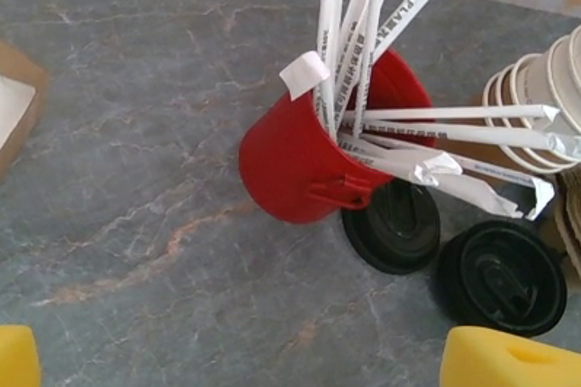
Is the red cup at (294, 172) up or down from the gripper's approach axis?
In gripper coordinates, pointing straight at the red cup at (294, 172) requires the gripper to move down.
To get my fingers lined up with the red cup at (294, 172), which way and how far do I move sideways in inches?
The arm's lateral step to align the jaws with the red cup at (294, 172) is 1.4 in right.
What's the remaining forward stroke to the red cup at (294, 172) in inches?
The approach-axis offset between the TCP and the red cup at (294, 172) is 10.3 in.
